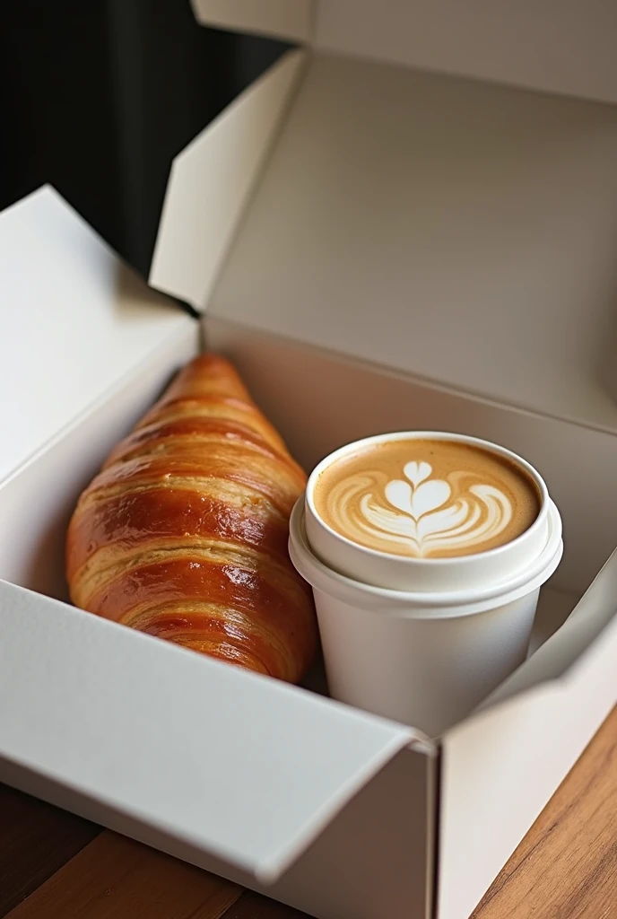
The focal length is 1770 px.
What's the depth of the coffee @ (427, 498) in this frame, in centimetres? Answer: Somewhere near 60.0 centimetres.
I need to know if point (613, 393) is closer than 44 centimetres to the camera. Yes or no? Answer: No.
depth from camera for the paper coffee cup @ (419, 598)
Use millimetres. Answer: 560 millimetres.
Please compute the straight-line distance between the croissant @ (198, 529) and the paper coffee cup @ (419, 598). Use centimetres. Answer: Approximately 9.3 centimetres.
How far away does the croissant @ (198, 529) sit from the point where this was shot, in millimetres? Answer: The depth is 613 millimetres.
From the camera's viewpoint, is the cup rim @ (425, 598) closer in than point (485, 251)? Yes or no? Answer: Yes.
